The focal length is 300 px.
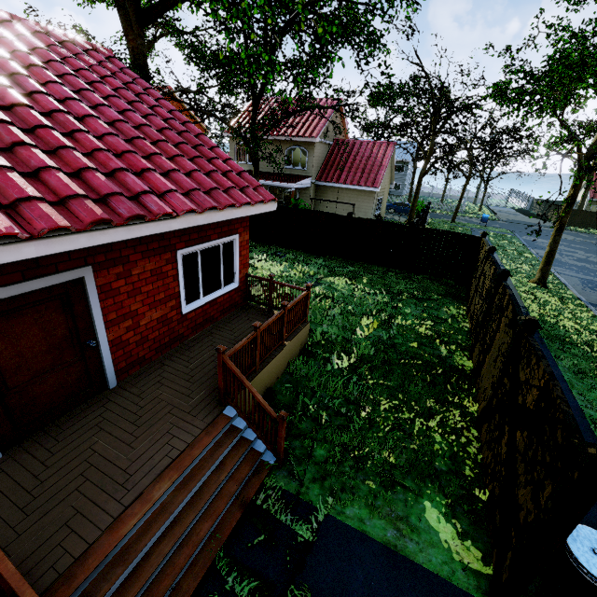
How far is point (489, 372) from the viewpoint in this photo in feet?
21.2

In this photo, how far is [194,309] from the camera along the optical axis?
674cm

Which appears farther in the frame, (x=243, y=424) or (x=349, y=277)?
(x=349, y=277)

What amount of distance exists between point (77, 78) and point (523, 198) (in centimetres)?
7720

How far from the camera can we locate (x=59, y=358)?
442cm

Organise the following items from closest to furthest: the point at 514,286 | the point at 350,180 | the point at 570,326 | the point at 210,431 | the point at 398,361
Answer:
the point at 210,431 → the point at 398,361 → the point at 570,326 → the point at 514,286 → the point at 350,180

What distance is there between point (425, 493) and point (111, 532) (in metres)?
4.43

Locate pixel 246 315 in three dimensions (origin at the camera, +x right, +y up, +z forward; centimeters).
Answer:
(-139, -46, 804)

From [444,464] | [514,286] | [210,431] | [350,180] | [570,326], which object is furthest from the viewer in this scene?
[350,180]

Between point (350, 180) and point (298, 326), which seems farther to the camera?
point (350, 180)

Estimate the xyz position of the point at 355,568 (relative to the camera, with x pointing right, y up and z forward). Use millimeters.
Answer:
(734, -3454, 3818)

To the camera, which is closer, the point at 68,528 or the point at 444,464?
the point at 68,528

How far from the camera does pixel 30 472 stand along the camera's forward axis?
150 inches

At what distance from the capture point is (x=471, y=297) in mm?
11016

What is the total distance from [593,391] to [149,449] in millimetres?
10394

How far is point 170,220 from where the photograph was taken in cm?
476

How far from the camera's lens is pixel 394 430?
5.91m

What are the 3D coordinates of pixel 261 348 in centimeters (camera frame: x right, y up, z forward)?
(-74, -100, 597)

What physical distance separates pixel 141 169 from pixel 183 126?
129 inches

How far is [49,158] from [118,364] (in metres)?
3.32

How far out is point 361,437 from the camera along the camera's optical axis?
5.67m

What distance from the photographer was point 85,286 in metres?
4.44

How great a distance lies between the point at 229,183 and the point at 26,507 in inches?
235
